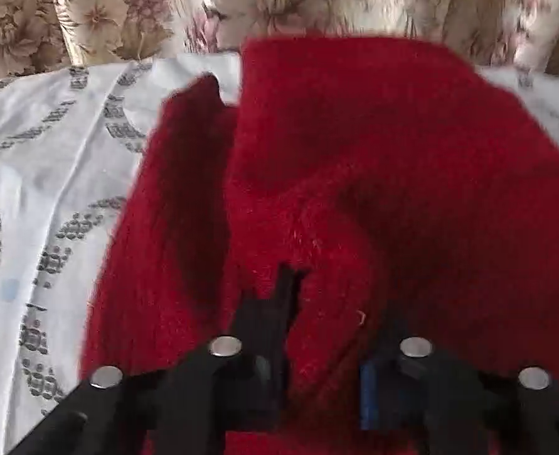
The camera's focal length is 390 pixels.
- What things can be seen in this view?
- Red fabric item, white patterned sheet, floral fabric, black gripper
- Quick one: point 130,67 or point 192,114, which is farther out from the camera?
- Point 130,67.
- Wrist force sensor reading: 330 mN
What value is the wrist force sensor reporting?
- 330 mN
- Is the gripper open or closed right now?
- It is open.
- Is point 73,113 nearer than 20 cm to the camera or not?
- No.
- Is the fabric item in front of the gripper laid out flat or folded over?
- It is folded over on itself.
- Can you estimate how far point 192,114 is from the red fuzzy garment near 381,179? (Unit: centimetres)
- 12.6 cm.
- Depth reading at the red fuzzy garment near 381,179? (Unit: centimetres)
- 13.9 cm.
